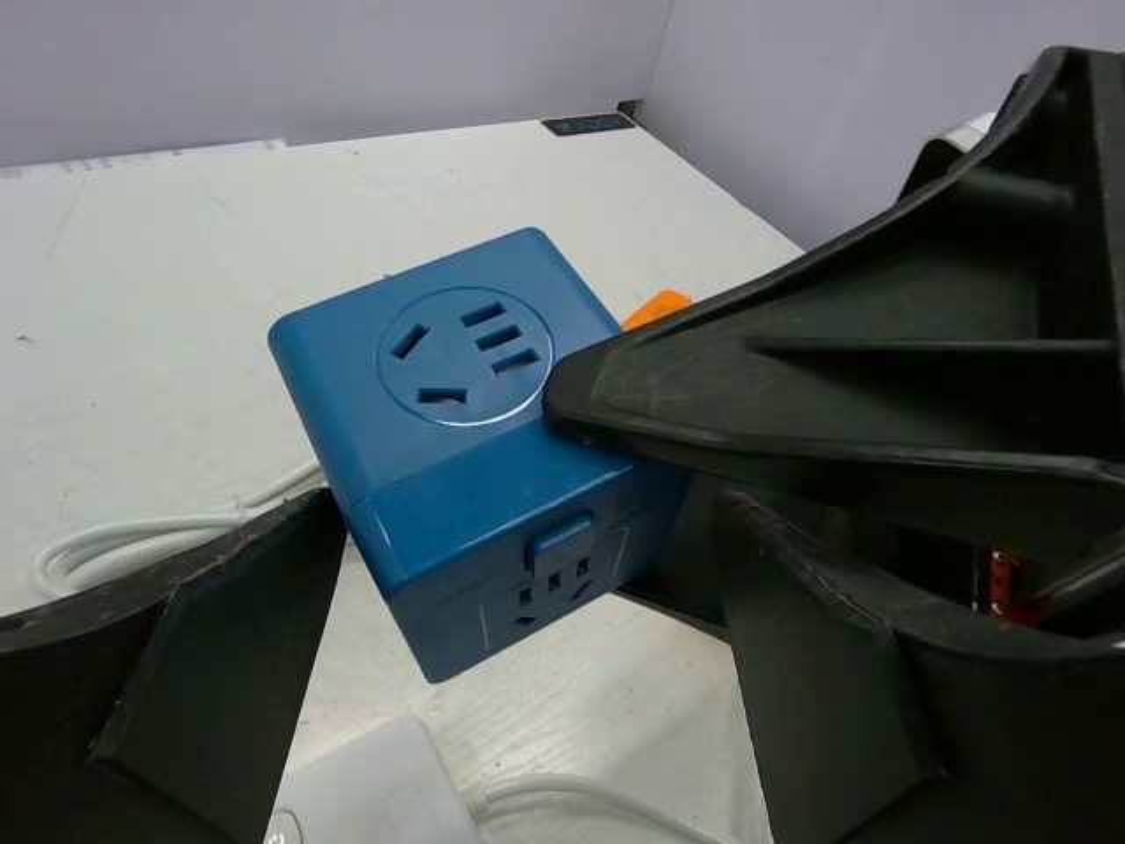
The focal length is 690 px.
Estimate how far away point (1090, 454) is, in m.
0.089
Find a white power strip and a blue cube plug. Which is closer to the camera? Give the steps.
White power strip: pixel (380, 790), depth: about 24.7 cm
Blue cube plug: pixel (489, 526), depth: about 10.4 cm
Compare the depths: 10.4 < 24.7
Closer: blue cube plug
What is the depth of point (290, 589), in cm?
12.3
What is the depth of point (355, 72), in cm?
59.8
